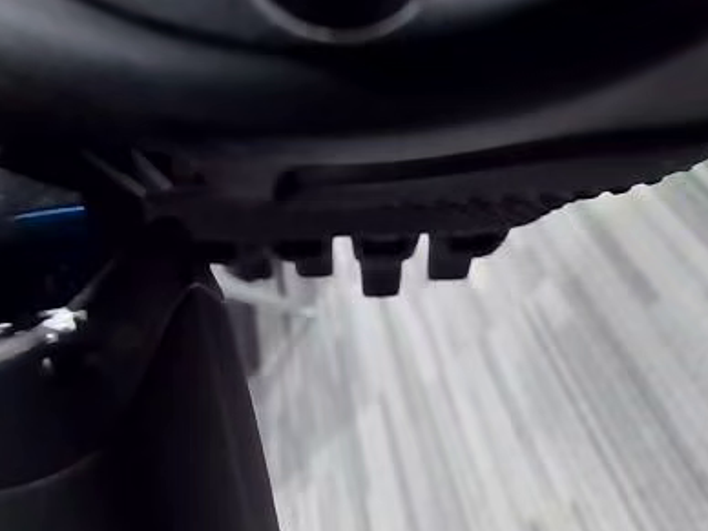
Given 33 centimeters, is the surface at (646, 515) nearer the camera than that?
no
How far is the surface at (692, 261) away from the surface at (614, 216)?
about 13 centimeters
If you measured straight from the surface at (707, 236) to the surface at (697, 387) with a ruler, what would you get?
about 19 centimeters
